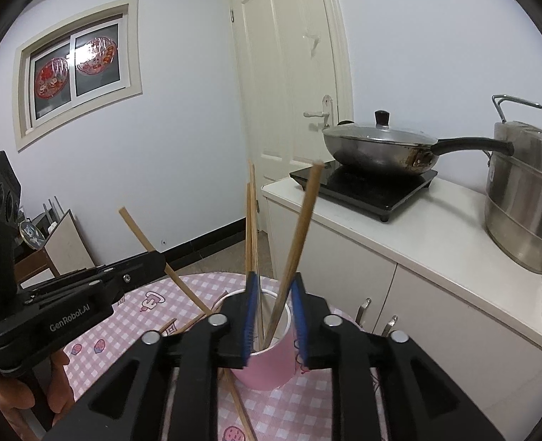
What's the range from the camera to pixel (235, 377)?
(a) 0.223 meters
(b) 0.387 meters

(a)

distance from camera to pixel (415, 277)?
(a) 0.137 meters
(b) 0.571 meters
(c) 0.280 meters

(c)

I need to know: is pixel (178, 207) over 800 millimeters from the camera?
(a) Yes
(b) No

(a)

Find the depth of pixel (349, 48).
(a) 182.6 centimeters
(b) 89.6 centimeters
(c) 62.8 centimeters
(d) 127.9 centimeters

(c)

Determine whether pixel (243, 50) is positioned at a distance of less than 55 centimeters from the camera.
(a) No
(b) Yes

(a)

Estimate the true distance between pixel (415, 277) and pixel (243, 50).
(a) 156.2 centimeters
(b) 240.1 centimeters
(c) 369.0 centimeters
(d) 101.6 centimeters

(a)

